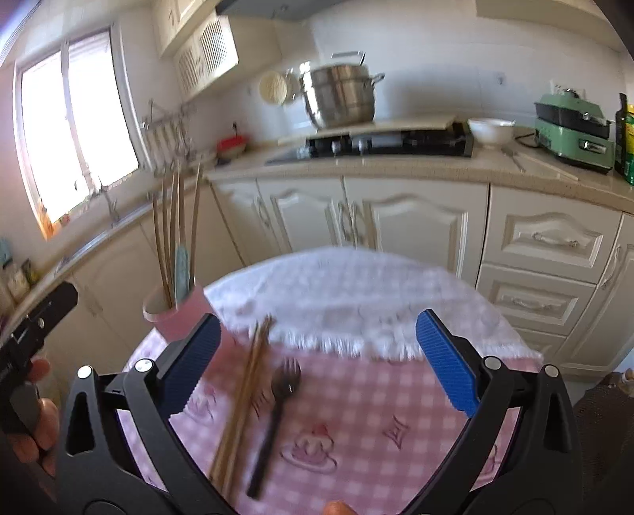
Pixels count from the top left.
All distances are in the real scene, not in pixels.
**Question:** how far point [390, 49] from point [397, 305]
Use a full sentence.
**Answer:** Taking depth into account, point [390, 49] and point [397, 305] are 110.4 centimetres apart.

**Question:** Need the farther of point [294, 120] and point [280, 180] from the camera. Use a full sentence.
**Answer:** Comparing how far point [294, 120] and point [280, 180] are from the camera, the farther is point [294, 120].

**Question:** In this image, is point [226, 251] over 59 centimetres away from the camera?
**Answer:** Yes

